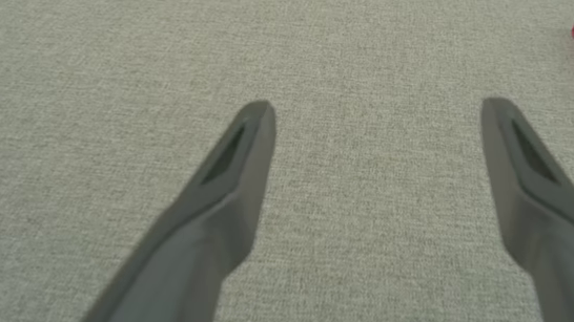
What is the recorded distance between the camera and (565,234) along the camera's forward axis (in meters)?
0.075

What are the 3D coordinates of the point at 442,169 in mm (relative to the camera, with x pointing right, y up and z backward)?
(68, -4, -227)

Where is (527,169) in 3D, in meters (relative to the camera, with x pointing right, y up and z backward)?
(0.041, -0.002, -0.085)

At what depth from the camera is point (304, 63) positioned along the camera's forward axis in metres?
0.280

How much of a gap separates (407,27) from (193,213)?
253 millimetres

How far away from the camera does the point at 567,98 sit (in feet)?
0.837

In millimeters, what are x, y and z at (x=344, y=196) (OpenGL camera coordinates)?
(24, -15, -222)

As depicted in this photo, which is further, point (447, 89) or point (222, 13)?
point (222, 13)

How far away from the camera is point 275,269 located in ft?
0.671

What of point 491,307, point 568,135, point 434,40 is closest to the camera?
point 491,307

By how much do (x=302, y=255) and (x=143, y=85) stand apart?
130mm

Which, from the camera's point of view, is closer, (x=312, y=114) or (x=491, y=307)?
(x=491, y=307)

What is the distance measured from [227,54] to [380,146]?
108 mm

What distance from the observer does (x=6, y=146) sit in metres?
0.249

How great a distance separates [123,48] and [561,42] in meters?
0.260

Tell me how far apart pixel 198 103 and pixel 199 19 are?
79mm

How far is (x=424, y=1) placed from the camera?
32.7 cm

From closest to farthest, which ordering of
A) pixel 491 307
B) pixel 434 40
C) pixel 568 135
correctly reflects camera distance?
pixel 491 307 < pixel 568 135 < pixel 434 40

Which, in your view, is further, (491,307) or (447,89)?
(447,89)

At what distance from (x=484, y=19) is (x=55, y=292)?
26.7 cm

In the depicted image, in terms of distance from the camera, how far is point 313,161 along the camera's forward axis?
0.235 m

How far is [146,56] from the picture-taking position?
29.5 cm

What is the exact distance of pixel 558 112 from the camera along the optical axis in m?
0.248
